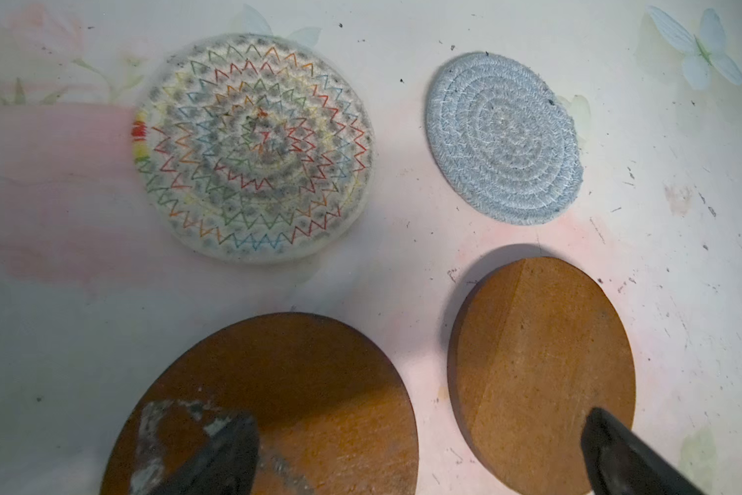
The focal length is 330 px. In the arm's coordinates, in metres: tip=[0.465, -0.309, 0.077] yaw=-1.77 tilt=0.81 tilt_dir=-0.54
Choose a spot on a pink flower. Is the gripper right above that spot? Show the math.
Pink flower: at (48, 33)
Going straight down, the gripper lands at: (376, 393)
Offset right in the image ≈ -0.145 m
Offset up in the image ≈ 0.140 m
Image right, in the arm's axes = (cos(yaw), sin(yaw)) = (cos(-1.77), sin(-1.77)) = (-0.198, -0.980)
Image up, in the arm's axes = (-sin(yaw), cos(yaw)) = (0.980, -0.198)
Move = offset right × image right + offset up × image up = -0.145 × (-0.198, -0.980) + 0.140 × (0.980, -0.198) = (0.166, 0.114) m
New position = tip + move = (0.465, -0.309) + (0.166, 0.114) = (0.631, -0.195) m
Length of the move = √(0.166² + 0.114²) = 0.201 m
Lined up (within 0.02 m)? 0.201 ≥ 0.02, so no
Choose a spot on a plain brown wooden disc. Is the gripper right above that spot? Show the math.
Plain brown wooden disc: at (294, 368)
Going straight down, the gripper lands at: (376, 393)
Offset right in the image ≈ -0.033 m
Offset up in the image ≈ 0.011 m
Image right, in the arm's axes = (cos(yaw), sin(yaw)) = (cos(-1.77), sin(-1.77)) = (-0.198, -0.980)
Image up, in the arm's axes = (-sin(yaw), cos(yaw)) = (0.980, -0.198)
Move = offset right × image right + offset up × image up = -0.033 × (-0.198, -0.980) + 0.011 × (0.980, -0.198) = (0.017, 0.030) m
New position = tip + move = (0.465, -0.309) + (0.017, 0.030) = (0.482, -0.279) m
Length of the move = √(0.017² + 0.030²) = 0.034 m
Lined up (within 0.02 m)? 0.034 ≥ 0.02, so no
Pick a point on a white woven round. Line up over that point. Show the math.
White woven round: at (252, 132)
Going straight down, the gripper lands at: (376, 393)
Offset right in the image ≈ -0.062 m
Offset up in the image ≈ 0.108 m
Image right, in the arm's axes = (cos(yaw), sin(yaw)) = (cos(-1.77), sin(-1.77)) = (-0.198, -0.980)
Image up, in the arm's axes = (-sin(yaw), cos(yaw)) = (0.980, -0.198)
Move = offset right × image right + offset up × image up = -0.062 × (-0.198, -0.980) + 0.108 × (0.980, -0.198) = (0.118, 0.039) m
New position = tip + move = (0.465, -0.309) + (0.118, 0.039) = (0.583, -0.270) m
Length of the move = √(0.118² + 0.039²) = 0.124 m
Lined up before moving (within 0.02 m)? 0.124 ≥ 0.02, so no
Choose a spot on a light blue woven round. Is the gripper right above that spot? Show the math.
Light blue woven round: at (498, 127)
Going straight down, the gripper lands at: (376, 393)
Offset right in the image ≈ 0.073 m
Offset up in the image ≈ 0.137 m
Image right, in the arm's axes = (cos(yaw), sin(yaw)) = (cos(-1.77), sin(-1.77)) = (-0.198, -0.980)
Image up, in the arm's axes = (-sin(yaw), cos(yaw)) = (0.980, -0.198)
Move = offset right × image right + offset up × image up = 0.073 × (-0.198, -0.980) + 0.137 × (0.980, -0.198) = (0.120, -0.099) m
New position = tip + move = (0.465, -0.309) + (0.120, -0.099) = (0.585, -0.408) m
Length of the move = √(0.120² + (-0.099)²) = 0.156 m
Lined up (within 0.02 m)? 0.156 ≥ 0.02, so no
